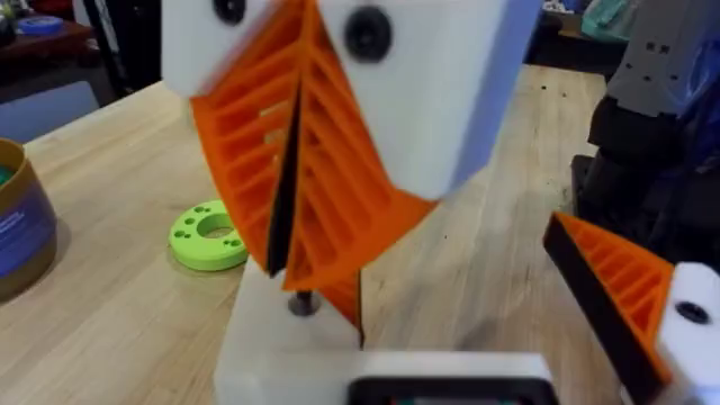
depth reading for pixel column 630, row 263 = 165mm
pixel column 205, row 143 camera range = 139mm
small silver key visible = no
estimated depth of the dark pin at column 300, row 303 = 114mm
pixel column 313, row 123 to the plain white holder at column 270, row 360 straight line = 64mm
